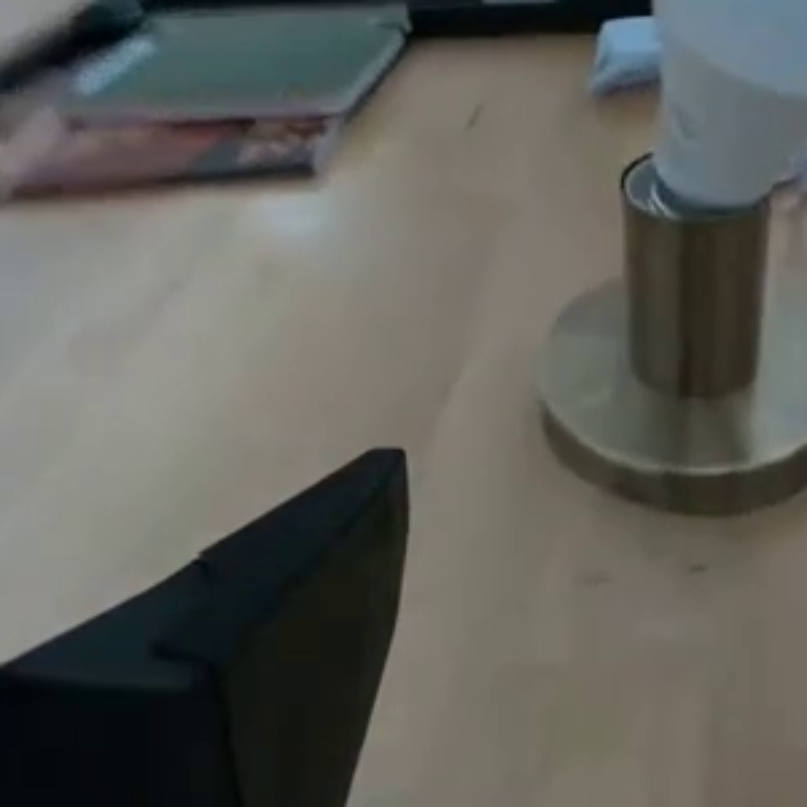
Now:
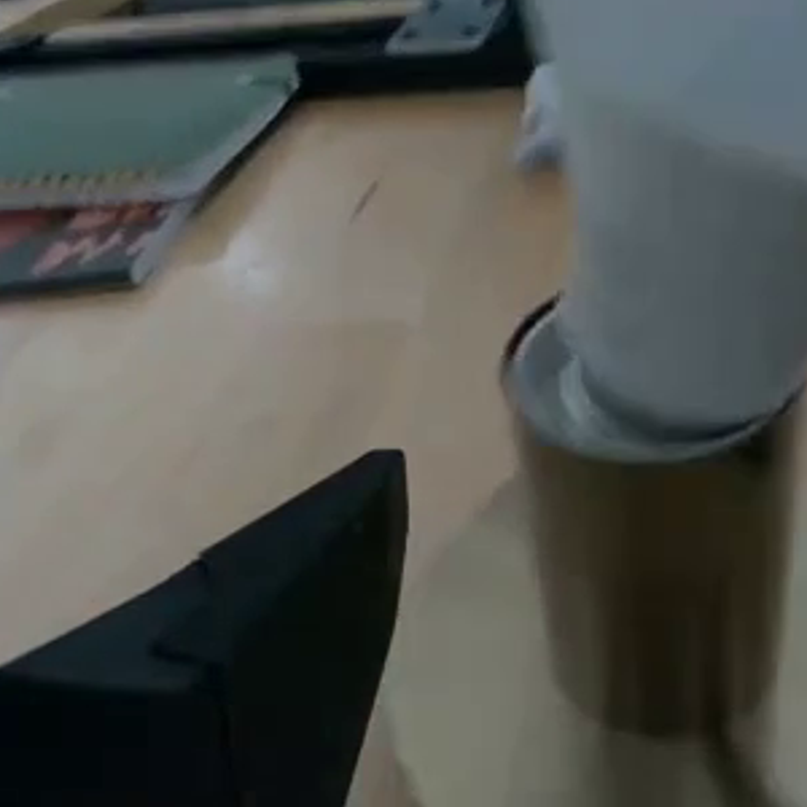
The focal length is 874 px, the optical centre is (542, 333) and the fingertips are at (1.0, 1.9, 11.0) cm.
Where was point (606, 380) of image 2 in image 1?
[674, 188]
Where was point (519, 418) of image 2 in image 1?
[628, 207]
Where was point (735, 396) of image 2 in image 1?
[733, 204]
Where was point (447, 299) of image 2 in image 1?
[543, 189]
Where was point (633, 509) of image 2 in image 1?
[685, 250]
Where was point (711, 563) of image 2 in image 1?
[720, 293]
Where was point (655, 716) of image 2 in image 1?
[688, 389]
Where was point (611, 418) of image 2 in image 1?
[674, 207]
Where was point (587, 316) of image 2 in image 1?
[668, 155]
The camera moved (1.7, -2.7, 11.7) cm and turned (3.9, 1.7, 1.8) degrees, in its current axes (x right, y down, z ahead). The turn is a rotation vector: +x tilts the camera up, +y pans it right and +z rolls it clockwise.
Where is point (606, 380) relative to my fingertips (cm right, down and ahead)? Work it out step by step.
In image 1: (674, 188)
Lens distortion: small
With the camera's turn undone = (674, 188) rotated by (-3.9, -1.7, -1.8) degrees = (643, 245)
Disparity in y = 245 - 380 = -135 px
Pixels from centre = 245 - 333 = -88 px
Depth = (focal length * move down - pixels from centre * move ahead) / disparity = (874 * (-2.7) - (-88) * 11.7) / (-135) = (-2359.8 - (-1029.6)) / (-135) = -1330.2 / (-135) = 9.9 cm
Right of the camera = (x - centre x) * depth / focal length = (606 - 542) * 9.9 / 874 = 0.7 cm
Down from the camera = (y - centre y) * depth / focal length = (380 - 333) * 9.9 / 874 = 0.5 cm
Offset = (right, down, depth) - fingertips = (0.7, 0.5, 9.9) - (1.0, 1.9, 11.0) = (-0.3, -1.4, -1.1) cm
Between the fingers? maybe
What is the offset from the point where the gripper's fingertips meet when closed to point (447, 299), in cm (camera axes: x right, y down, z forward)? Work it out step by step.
In image 1: (543, 189)
Lens distortion: small
With the camera's turn undone = (543, 189) rotated by (-3.9, -1.7, -1.8) degrees = (514, 250)
Disparity in x = 514 - 447 = 67 px
Pixels from centre = 514 - 542 = -28 px
Depth = (focal length * move right - pixels from centre * move ahead) / disparity = (874 * 1.7 - (-28) * 11.7) / 67 = (1485.8 - (-327.6)) / 67 = 1813.4 / 67 = 27.1 cm
Right of the camera = (x - centre x) * depth / focal length = (447 - 542) * 27.1 / 874 = -2.9 cm
Down from the camera = (y - centre y) * depth / focal length = (299 - 333) * 27.1 / 874 = -1.1 cm
Offset = (right, down, depth) - fingertips = (-2.9, -1.1, 27.1) - (1.0, 1.9, 11.0) = (-3.9, -3.0, 16.1) cm
Between the fingers? no
